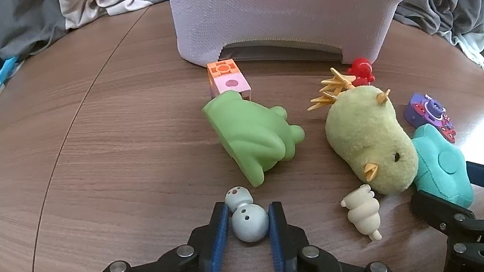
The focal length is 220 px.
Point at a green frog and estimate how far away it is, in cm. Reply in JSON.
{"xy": [250, 135], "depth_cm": 10.1}
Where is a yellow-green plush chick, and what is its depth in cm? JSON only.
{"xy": [366, 135], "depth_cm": 11.7}
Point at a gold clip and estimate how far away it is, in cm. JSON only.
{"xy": [334, 88], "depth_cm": 14.8}
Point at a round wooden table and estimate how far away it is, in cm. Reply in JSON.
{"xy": [102, 153], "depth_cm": 15.4}
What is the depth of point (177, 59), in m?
0.23
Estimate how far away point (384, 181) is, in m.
0.12
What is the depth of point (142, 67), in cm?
22.4
